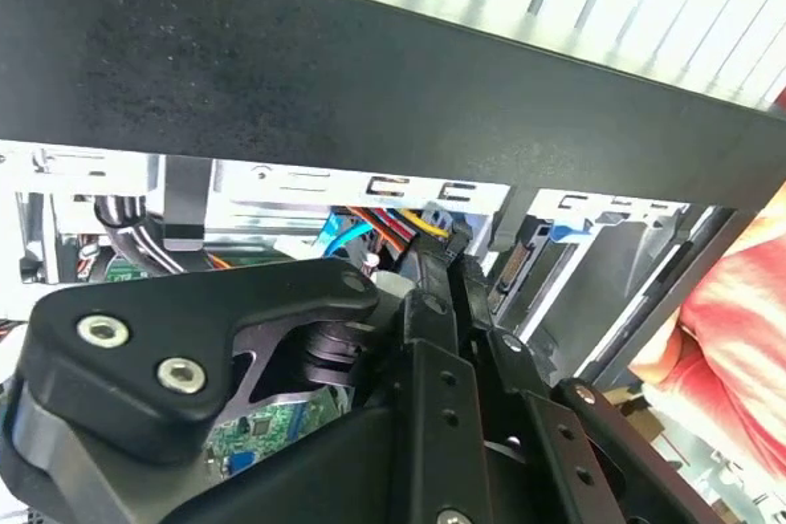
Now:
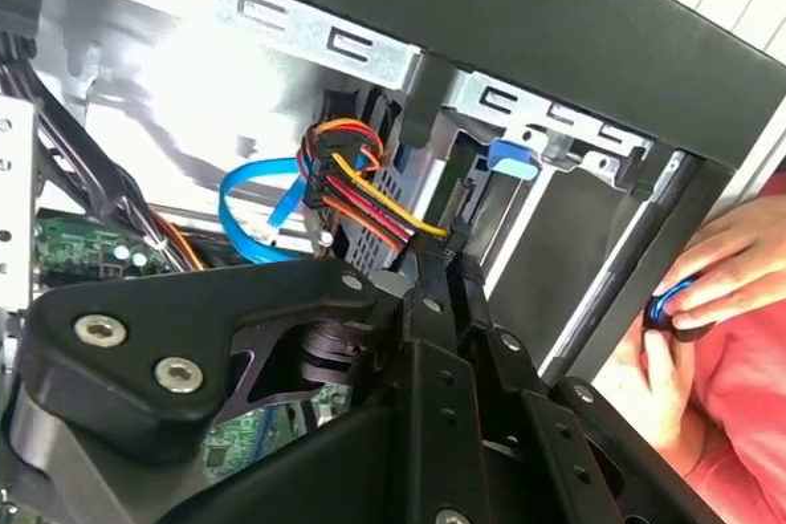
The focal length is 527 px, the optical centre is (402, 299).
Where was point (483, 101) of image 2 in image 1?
[561, 205]
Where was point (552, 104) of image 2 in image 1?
[614, 197]
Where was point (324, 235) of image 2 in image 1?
[372, 257]
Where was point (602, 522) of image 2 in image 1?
on the gripper
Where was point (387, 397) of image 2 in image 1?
on the gripper
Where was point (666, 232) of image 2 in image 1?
[696, 265]
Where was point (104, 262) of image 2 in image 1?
hidden
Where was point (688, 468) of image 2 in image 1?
[672, 374]
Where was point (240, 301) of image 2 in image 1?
on the gripper
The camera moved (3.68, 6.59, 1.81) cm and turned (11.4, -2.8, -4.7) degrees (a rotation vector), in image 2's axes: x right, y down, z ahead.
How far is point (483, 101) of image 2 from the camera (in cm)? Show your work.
Same point in image 1: (561, 205)
Lens distortion: small
Corrected for the turn = (561, 205) rotated by (-11.4, 2.8, 4.7) degrees = (590, 324)
Disparity in y = 324 - 101 = 223 px
Pixels from centre = 324 - 299 = 25 px
Depth = (focal length * move down - pixels from centre * move ahead) / disparity = (527 * 6.59 - 25 * 1.81) / 223 = (3472.93 - 45.25) / 223 = 3427.68 / 223 = 15.4 cm
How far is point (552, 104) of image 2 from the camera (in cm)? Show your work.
Same point in image 1: (614, 197)
Lens distortion: small
Corrected for the turn = (614, 197) rotated by (-11.4, 2.8, 4.7) degrees = (645, 321)
Disparity in y = 321 - 104 = 217 px
Pixels from centre = 321 - 299 = 22 px
Depth = (focal length * move down - pixels from centre * move ahead) / disparity = (527 * 6.59 - 22 * 1.81) / 217 = (3472.93 - 39.82) / 217 = 3433.11 / 217 = 15.8 cm
